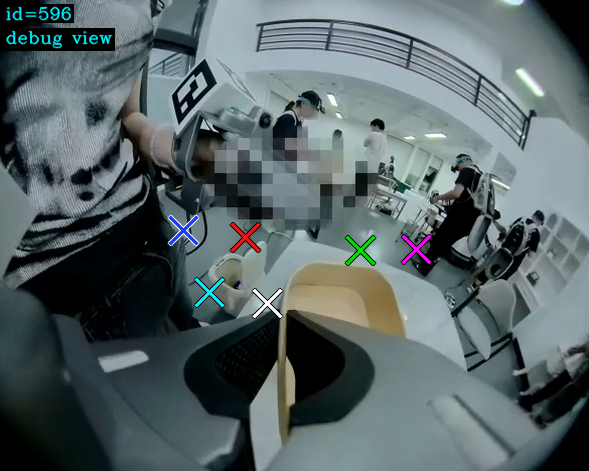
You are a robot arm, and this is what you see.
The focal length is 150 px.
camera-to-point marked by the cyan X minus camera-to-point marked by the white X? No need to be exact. Something like 0.7 m.
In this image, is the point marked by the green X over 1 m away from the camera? Yes
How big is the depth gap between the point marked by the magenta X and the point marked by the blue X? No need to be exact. 0.6 m more distance.
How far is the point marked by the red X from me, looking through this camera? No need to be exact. 1.6 m.
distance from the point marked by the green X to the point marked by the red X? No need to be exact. Close to 1.4 m.
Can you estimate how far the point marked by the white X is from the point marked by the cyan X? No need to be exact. 1.0 m
